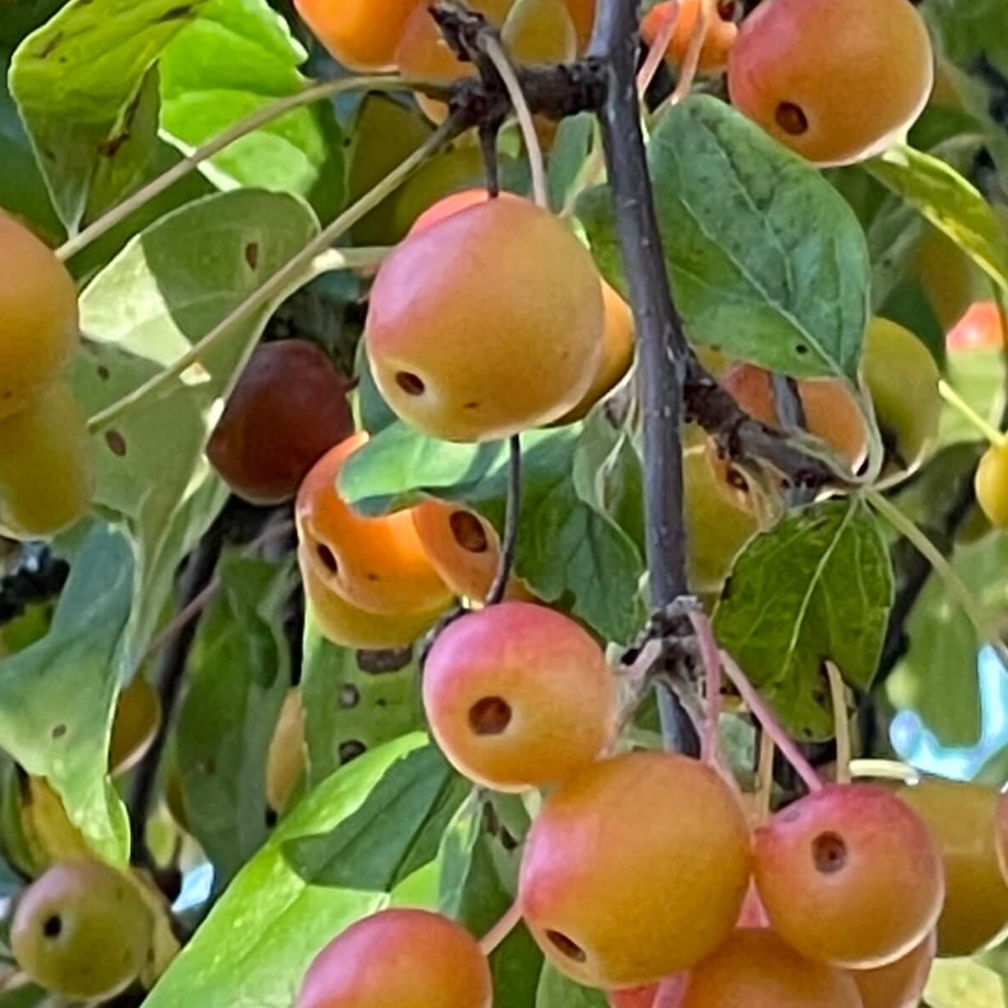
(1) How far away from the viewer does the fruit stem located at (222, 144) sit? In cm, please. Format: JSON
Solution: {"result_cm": 36.5}
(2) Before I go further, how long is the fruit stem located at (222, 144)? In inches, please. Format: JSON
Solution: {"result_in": 1.4}
